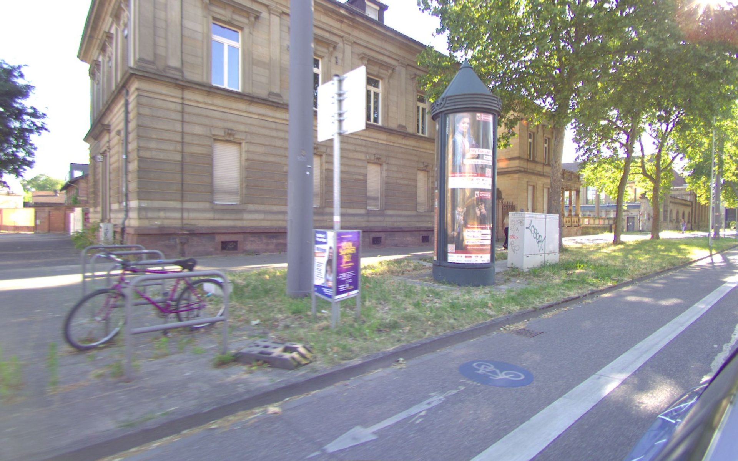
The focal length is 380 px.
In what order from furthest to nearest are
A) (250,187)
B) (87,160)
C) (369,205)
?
(87,160) → (369,205) → (250,187)

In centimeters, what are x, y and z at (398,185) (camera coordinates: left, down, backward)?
(-165, -191, -1852)

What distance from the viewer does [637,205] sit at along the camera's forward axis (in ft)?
167

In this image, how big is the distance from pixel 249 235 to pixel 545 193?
2384 centimetres

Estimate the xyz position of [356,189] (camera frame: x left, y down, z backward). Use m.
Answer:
(0.32, -1.53, -16.77)

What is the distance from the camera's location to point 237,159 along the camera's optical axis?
13586 millimetres

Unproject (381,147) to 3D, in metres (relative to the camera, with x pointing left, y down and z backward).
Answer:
(-0.80, -3.53, -17.73)

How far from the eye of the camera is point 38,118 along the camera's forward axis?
17427 millimetres

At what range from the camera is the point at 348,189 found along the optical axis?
1650cm

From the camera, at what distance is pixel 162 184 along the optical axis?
1172cm

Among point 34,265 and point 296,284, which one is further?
point 34,265

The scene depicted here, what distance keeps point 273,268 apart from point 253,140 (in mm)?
6615

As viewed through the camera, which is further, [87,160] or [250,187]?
[87,160]

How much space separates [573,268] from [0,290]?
13.2 metres

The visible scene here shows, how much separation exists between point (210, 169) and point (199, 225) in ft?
5.90

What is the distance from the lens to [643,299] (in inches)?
307

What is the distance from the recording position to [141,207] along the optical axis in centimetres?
1136

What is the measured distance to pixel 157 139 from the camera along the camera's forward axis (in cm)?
1159

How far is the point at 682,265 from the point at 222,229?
1690 cm

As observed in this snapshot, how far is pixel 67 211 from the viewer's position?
26610mm

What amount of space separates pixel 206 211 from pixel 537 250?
1054 centimetres

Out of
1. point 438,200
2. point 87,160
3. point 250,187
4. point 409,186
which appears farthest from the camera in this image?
point 87,160

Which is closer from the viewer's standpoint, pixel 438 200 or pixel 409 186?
pixel 438 200
